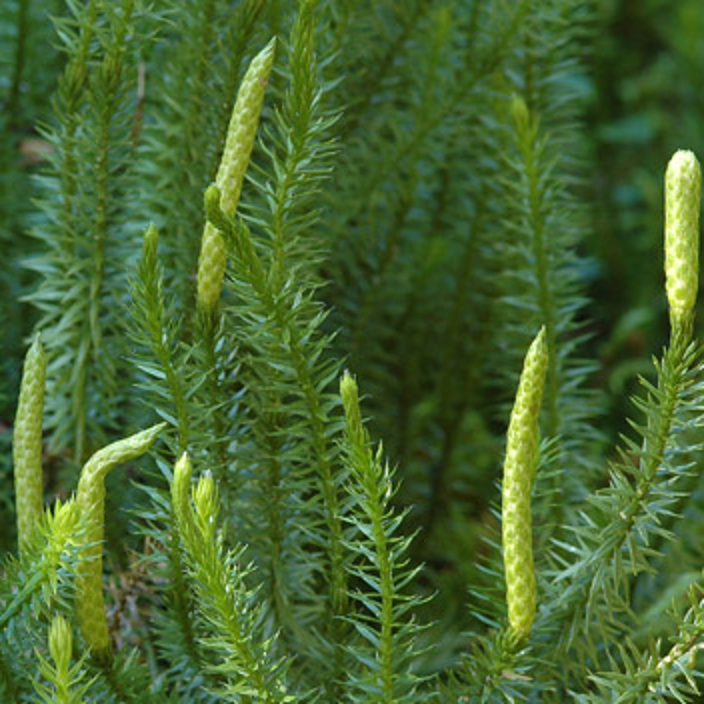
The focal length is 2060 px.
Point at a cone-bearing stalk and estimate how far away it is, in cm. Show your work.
Location: (521, 495)
Edges: (513, 639), (541, 331)
Size in pixels = sqrt((541 - 513)**2 + (639 - 331)**2) = 309 px
Actual size ~ 3.1 cm
Distance from the camera = focal length * actual size / size in pixels = 2060 * 3.1 / 309 = 20.7 cm
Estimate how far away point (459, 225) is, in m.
0.282
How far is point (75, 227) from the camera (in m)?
0.245
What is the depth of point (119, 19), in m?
0.231
